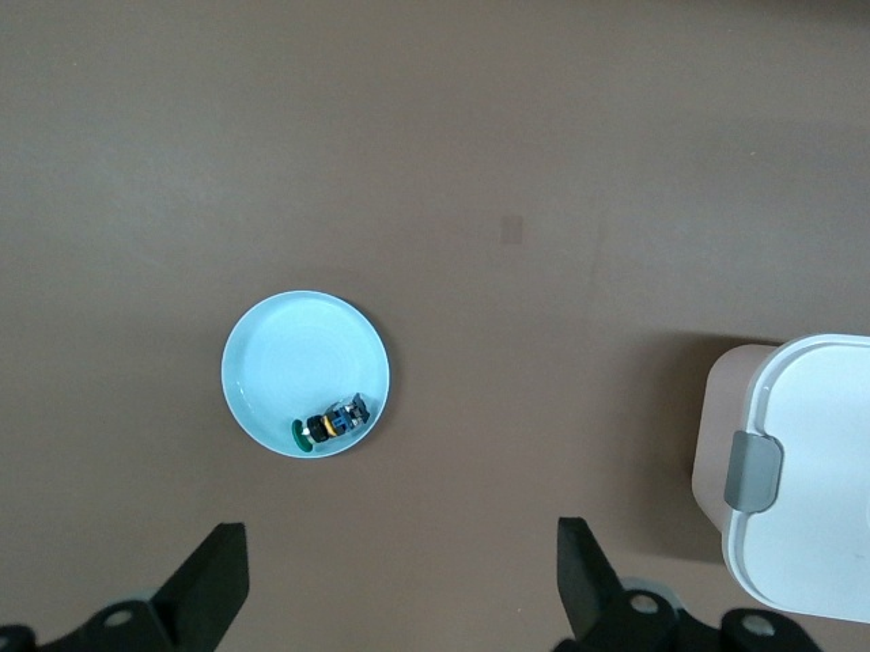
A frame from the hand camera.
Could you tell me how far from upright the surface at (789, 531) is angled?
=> 89°
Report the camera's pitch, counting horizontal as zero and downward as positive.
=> 85°
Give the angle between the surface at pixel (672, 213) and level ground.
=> 0°
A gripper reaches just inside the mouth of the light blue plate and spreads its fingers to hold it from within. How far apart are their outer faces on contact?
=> 17 cm
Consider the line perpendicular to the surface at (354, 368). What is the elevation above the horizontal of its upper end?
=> 89°
